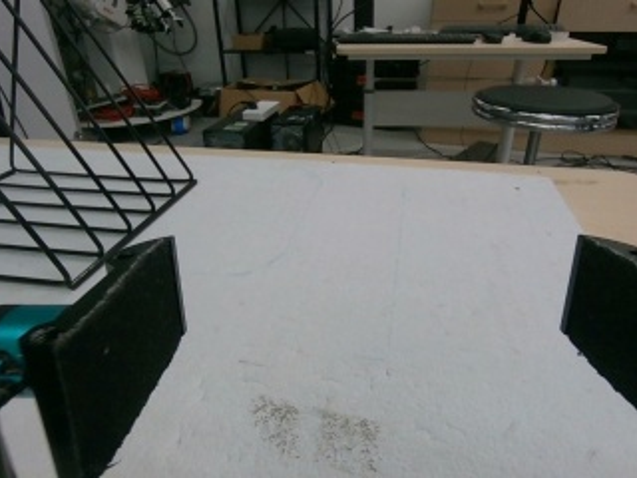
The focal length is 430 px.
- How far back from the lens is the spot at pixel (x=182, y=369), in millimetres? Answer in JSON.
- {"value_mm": 196}
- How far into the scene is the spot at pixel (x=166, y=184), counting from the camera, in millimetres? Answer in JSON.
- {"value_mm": 386}
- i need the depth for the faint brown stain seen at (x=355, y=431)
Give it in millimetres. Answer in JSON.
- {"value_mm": 166}
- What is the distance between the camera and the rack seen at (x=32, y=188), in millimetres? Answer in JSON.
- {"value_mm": 385}
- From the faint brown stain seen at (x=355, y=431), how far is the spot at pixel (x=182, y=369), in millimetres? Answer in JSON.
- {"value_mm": 83}
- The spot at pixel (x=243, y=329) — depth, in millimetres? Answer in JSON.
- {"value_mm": 218}
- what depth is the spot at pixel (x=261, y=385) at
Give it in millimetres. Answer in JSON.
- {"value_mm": 187}
